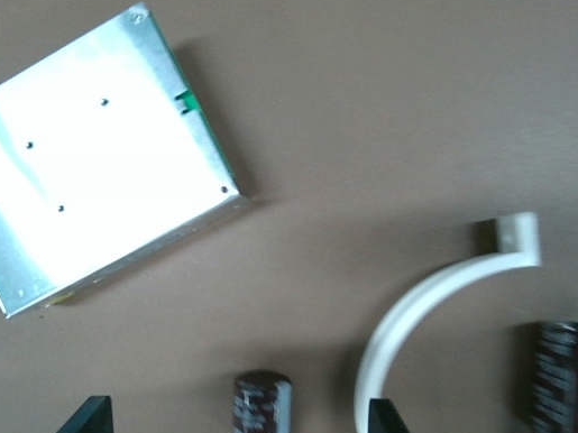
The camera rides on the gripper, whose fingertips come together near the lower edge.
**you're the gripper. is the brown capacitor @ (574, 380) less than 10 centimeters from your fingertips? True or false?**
False.

